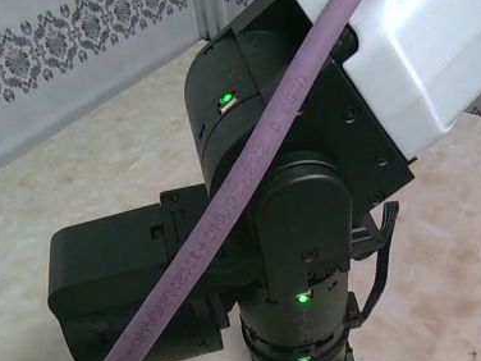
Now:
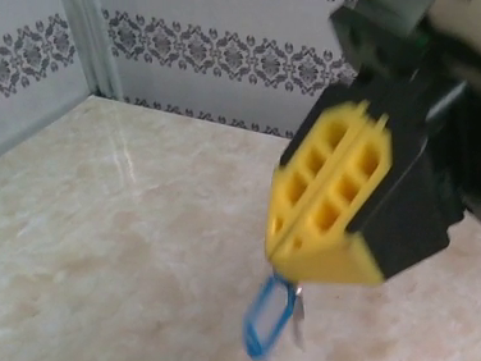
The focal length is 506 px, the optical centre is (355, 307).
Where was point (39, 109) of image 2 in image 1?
[153, 51]
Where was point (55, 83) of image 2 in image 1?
[169, 27]
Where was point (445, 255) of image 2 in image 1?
out of view
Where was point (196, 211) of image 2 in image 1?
hidden
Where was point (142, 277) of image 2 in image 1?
hidden
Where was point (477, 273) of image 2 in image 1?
out of view
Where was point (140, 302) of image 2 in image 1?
hidden
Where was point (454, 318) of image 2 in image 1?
out of view
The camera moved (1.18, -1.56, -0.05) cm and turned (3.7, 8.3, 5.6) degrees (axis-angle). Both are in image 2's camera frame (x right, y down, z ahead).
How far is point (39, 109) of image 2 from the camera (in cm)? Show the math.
In image 1: (153, 51)
Lens distortion: too large to triangulate
Estimated depth ≈ 74.7 cm
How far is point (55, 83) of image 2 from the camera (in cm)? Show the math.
In image 1: (169, 27)
Lens distortion: too large to triangulate
Estimated depth ≈ 76.4 cm
